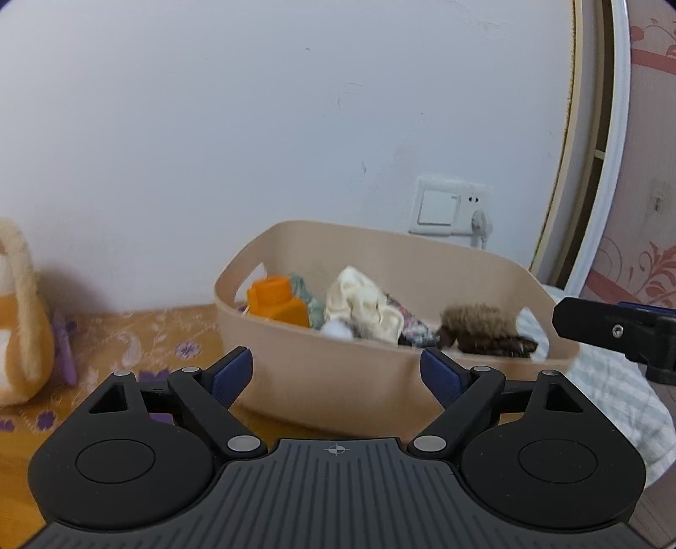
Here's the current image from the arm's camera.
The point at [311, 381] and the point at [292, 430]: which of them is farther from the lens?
point at [292, 430]
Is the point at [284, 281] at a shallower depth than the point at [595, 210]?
yes
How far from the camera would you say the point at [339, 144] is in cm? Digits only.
36.6
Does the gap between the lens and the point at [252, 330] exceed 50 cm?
no
